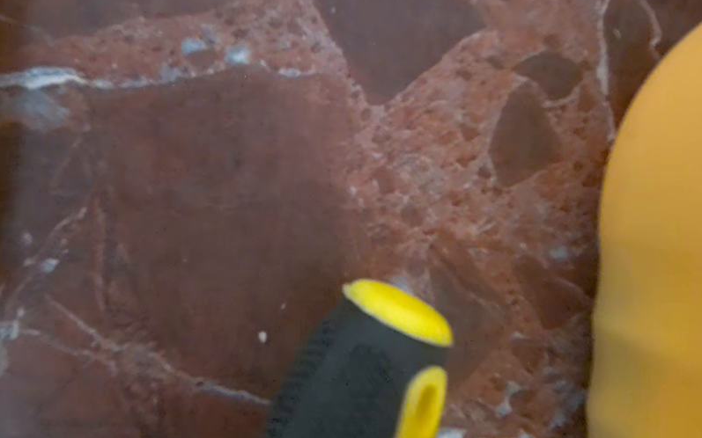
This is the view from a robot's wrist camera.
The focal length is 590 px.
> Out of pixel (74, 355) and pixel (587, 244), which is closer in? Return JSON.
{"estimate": "pixel (74, 355)"}
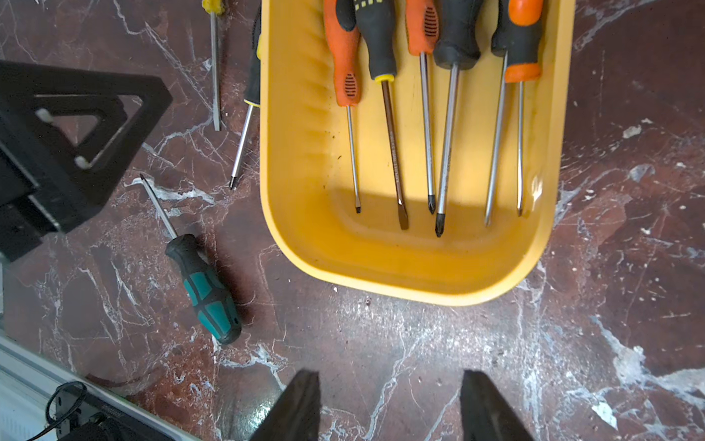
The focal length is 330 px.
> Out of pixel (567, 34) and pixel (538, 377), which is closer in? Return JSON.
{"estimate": "pixel (567, 34)"}
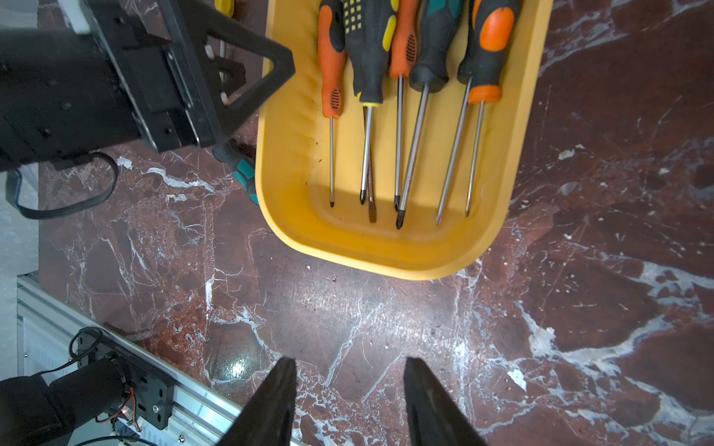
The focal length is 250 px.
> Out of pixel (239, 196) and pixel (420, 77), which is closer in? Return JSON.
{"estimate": "pixel (420, 77)"}
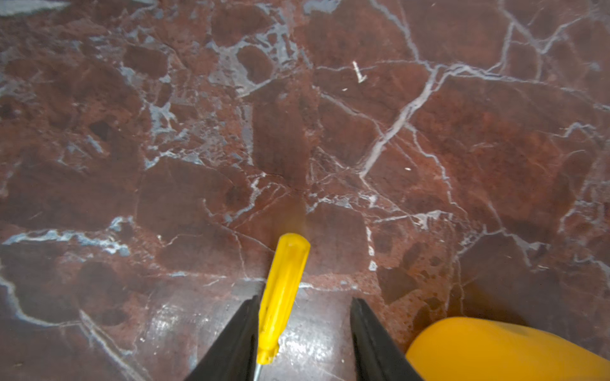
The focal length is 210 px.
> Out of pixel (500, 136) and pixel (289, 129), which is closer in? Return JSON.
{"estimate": "pixel (289, 129)"}
